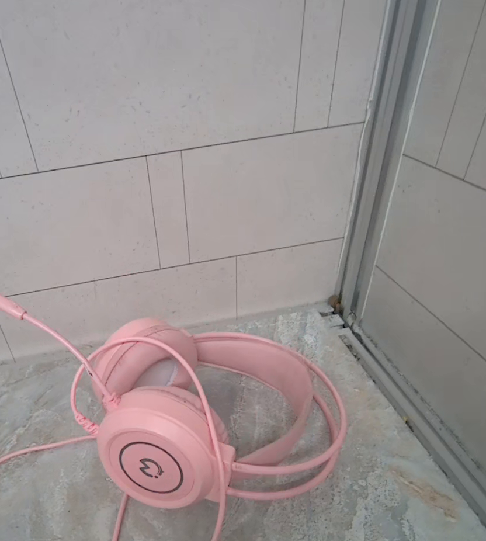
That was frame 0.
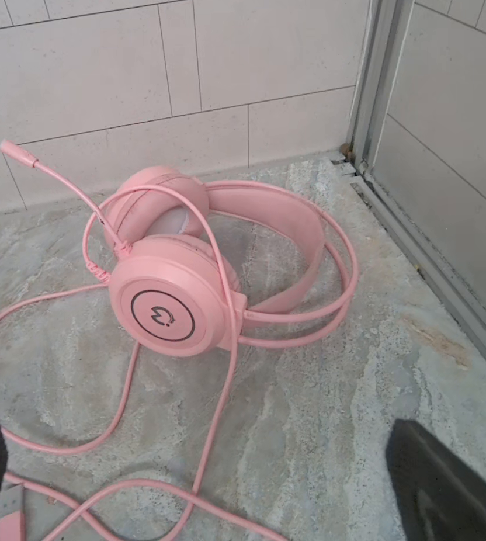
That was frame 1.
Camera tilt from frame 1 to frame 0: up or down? up
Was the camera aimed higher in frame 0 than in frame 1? yes
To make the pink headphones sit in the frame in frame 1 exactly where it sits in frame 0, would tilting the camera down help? no
